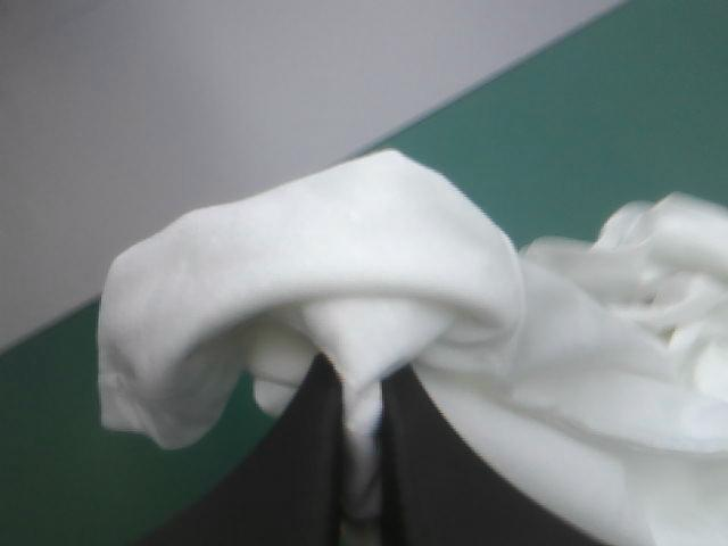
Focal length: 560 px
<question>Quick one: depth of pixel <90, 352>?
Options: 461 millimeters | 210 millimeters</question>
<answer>461 millimeters</answer>
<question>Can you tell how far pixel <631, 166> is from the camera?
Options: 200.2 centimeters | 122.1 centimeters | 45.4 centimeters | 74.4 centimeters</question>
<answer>45.4 centimeters</answer>
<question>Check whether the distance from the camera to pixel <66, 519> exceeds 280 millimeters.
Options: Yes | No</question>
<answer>Yes</answer>
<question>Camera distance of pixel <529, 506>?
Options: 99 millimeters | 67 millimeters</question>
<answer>67 millimeters</answer>
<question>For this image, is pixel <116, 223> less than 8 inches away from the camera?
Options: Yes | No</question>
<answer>No</answer>
